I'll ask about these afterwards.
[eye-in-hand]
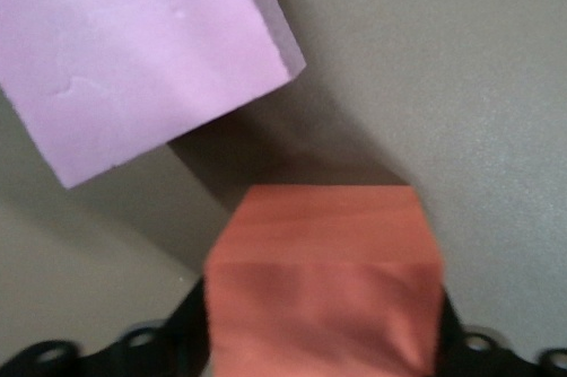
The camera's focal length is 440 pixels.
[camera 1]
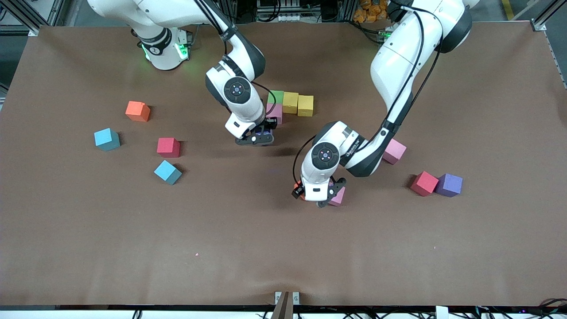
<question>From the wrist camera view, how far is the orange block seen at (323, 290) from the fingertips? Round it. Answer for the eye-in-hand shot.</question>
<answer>6 centimetres.</answer>
